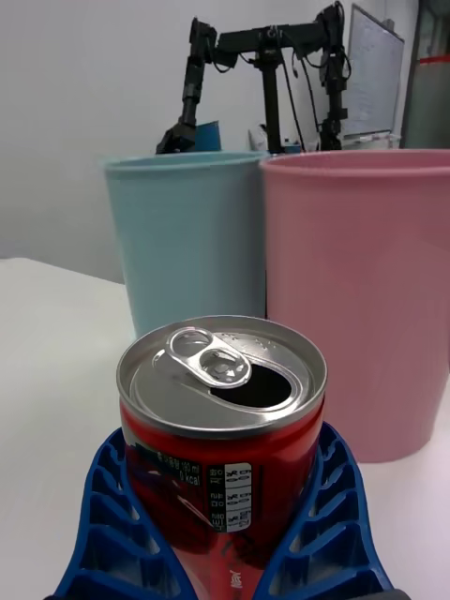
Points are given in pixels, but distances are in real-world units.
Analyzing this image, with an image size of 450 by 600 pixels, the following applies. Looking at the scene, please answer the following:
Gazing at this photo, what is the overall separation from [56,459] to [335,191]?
0.301m

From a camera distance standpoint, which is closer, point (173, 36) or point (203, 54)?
point (203, 54)

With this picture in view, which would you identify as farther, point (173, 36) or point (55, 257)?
point (173, 36)

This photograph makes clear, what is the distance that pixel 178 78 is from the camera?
5.884 ft

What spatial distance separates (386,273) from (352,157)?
0.154 m

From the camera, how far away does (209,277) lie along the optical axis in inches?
13.16

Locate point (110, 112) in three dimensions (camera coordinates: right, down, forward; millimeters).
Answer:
(-465, -799, 1527)

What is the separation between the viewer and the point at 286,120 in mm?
2664

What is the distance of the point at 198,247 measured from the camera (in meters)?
0.320

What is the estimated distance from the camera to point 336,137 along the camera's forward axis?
0.874 metres

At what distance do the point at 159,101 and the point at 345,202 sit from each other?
180.2 centimetres

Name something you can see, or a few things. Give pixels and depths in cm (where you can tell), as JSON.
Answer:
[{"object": "pink bin", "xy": [360, 300], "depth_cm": 23.1}, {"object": "can", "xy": [220, 427]}]

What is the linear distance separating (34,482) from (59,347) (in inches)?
8.46

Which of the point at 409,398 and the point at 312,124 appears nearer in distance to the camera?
the point at 409,398

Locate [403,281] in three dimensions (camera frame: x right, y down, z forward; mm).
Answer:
(109, -13, 220)

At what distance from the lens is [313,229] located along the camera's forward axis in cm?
22.7

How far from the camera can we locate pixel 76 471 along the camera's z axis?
29.8 centimetres

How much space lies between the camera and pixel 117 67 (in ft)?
4.970
